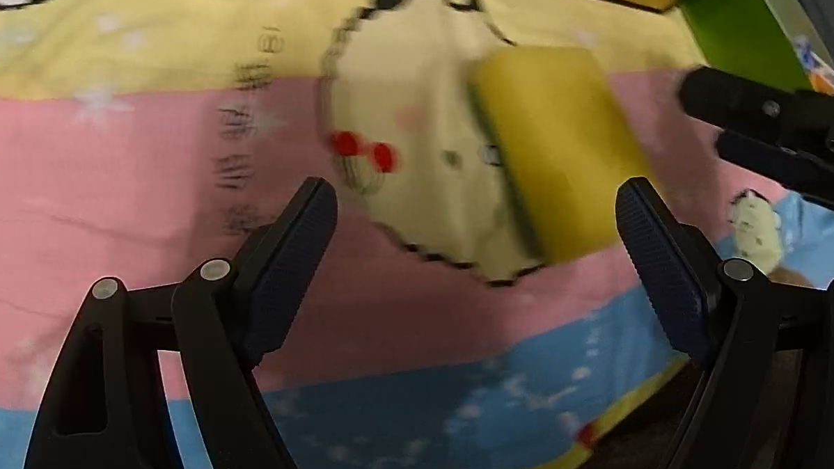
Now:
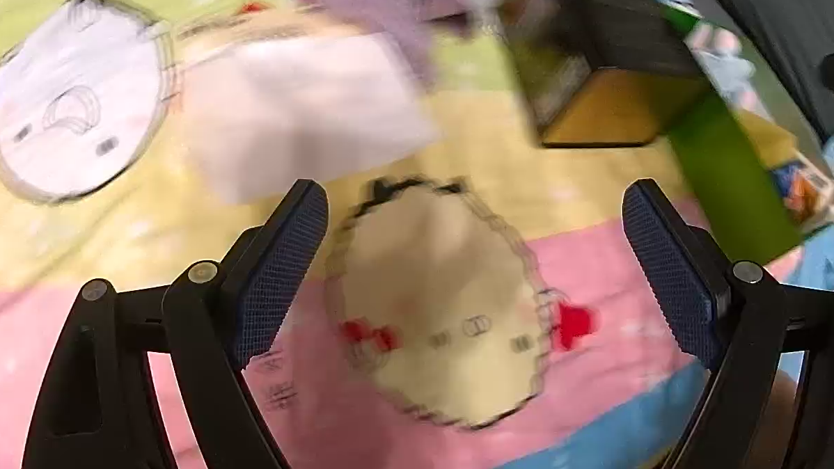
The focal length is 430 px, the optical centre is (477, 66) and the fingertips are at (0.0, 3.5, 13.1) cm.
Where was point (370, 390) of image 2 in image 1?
[364, 219]
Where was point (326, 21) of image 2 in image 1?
out of view
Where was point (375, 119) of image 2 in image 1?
out of view
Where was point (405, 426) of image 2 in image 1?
[409, 268]
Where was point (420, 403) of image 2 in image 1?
[427, 240]
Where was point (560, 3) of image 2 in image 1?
out of view
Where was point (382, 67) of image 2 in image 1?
out of view
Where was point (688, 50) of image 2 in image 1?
out of view
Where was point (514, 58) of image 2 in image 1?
out of view
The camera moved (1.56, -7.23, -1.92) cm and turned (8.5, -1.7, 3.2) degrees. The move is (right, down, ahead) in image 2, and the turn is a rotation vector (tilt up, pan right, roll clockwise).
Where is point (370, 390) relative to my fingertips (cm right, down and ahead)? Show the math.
Same point in image 1: (364, 219)
Lens distortion: too large to triangulate
Depth by eye ≈ 15.2 cm
Right of the camera ≈ -4.9 cm
Down from the camera ≈ 15.0 cm
Offset = (right, down, depth) − fingertips = (-4.9, 15.0, 15.2) − (0.0, 3.5, 13.1) = (-4.9, 11.5, 2.1) cm
Would the fingertips close on that exact spot? no
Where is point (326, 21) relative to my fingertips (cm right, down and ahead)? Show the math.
Same point in image 1: out of view, so can't triangulate
Depth by eye ≈ 23.4 cm
Right of the camera ≈ -8.6 cm
Down from the camera ≈ -2.6 cm
Offset = (right, down, depth) − fingertips = (-8.6, -2.6, 23.4) − (0.0, 3.5, 13.1) = (-8.6, -6.1, 10.3) cm
Would the fingertips close on that exact spot? no
